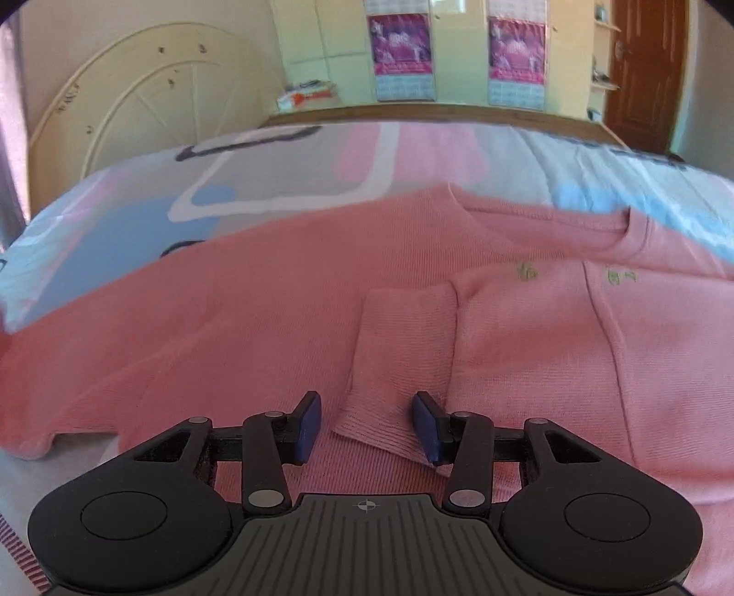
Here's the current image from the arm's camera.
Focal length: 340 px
How far off is the cuff located at (399, 367) from whoever took this picture (centimeters)? No need to be exact.
Answer:
17 centimeters
Say how far pixel (580, 184) is from the wooden footboard located at (413, 113). Use centimeters. No need to be exact.
Answer:
148 centimeters
distance from camera to the wooden footboard located at (413, 113) (centimeters)? No need to be exact.
Answer:
147 centimeters
Which sits in front relative to the camera, the sheet located at (285, 170) or pixel (488, 101)?
Answer:
the sheet located at (285, 170)
Compute the depth of the pink knit sweater located at (574, 349) in camera coordinates. Use centimeters. No need to be exact.
Answer:
16 centimeters
